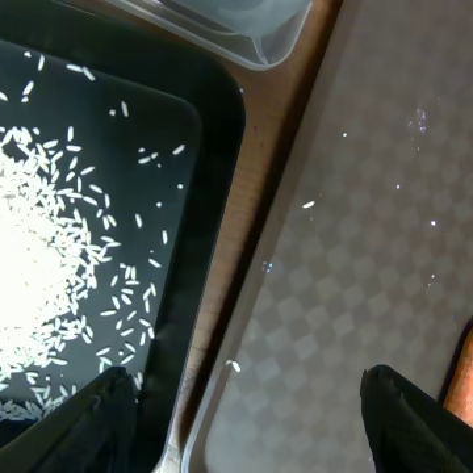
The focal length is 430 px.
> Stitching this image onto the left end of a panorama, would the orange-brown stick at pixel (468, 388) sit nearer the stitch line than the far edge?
yes
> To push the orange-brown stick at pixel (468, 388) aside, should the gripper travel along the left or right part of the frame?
right
